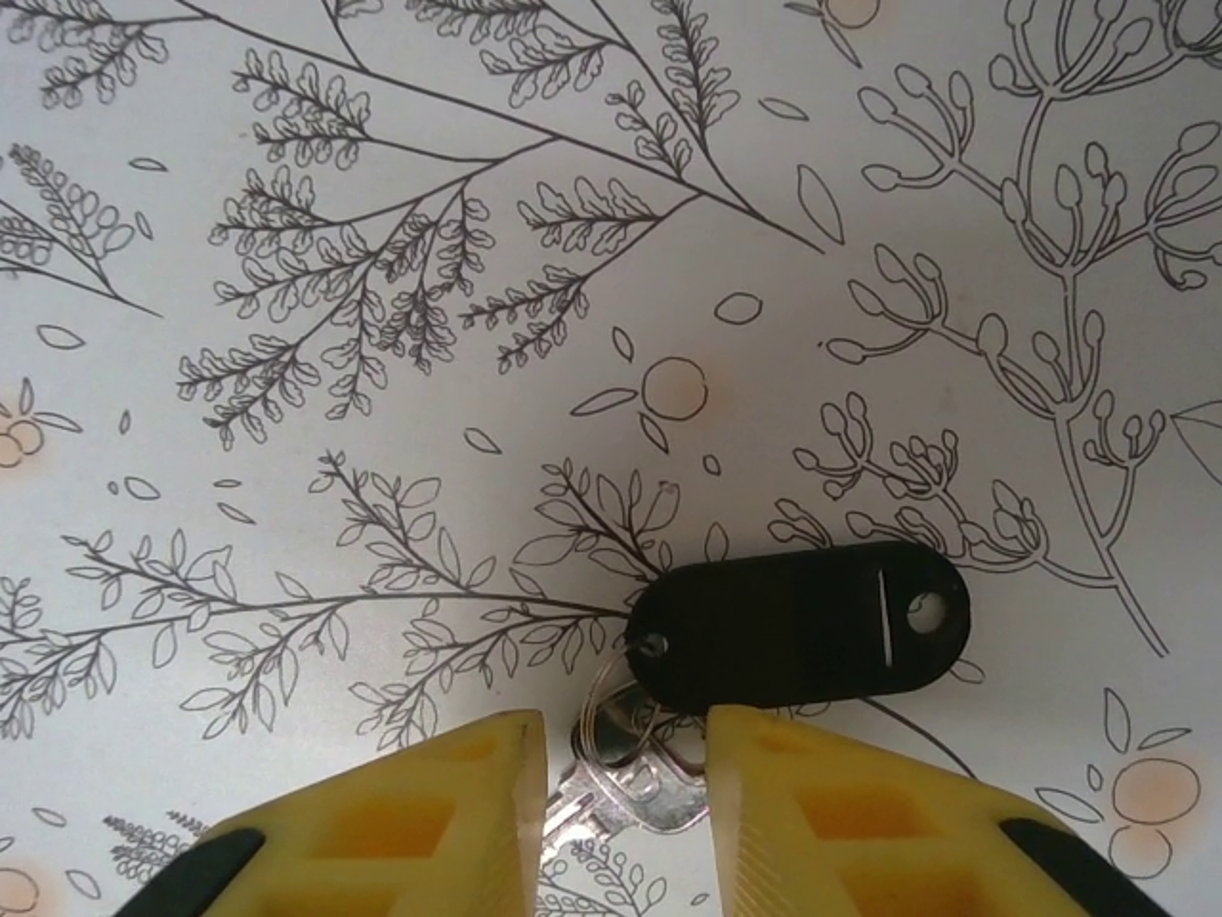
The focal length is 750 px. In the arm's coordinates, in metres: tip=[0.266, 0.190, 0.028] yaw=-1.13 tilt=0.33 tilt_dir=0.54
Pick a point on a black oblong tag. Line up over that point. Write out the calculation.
Black oblong tag: at (863, 619)
Going straight down, the gripper lands at: (628, 688)
Offset right in the picture ≈ 0.034 m
Offset up in the picture ≈ 0.011 m
Picture right, in the arm's axes = (cos(yaw), sin(yaw)) = (cos(-1.13), sin(-1.13)) = (0.427, -0.904)
Picture up, in the arm's axes = (-sin(yaw), cos(yaw)) = (0.904, 0.427)
Move = offset right × picture right + offset up × picture up = 0.034 × (0.427, -0.904) + 0.011 × (0.904, 0.427) = (0.024, -0.026) m
Goal = tip + move = (0.266, 0.190) + (0.024, -0.026) = (0.290, 0.164) m
Distance to move = √(0.024² + (-0.026)²) = 0.035 m
Already lined up (within 0.02 m)? 0.035 ≥ 0.02, so no
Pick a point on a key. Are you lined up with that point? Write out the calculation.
Key: at (655, 793)
Going straight down, the gripper lands at: (628, 688)
Offset right in the picture ≈ 0.004 m
Offset up in the picture ≈ -0.017 m
Picture right, in the arm's axes = (cos(yaw), sin(yaw)) = (cos(-1.13), sin(-1.13)) = (0.427, -0.904)
Picture up, in the arm's axes = (-sin(yaw), cos(yaw)) = (0.904, 0.427)
Move = offset right × picture right + offset up × picture up = 0.004 × (0.427, -0.904) + (-0.017) × (0.904, 0.427) = (-0.014, -0.011) m
Goal = tip + move = (0.266, 0.190) + (-0.014, -0.011) = (0.252, 0.179) m
Distance to move = √((-0.014)² + (-0.011)²) = 0.018 m
Lined up (within 0.02 m)? 0.018 < 0.02, so yes
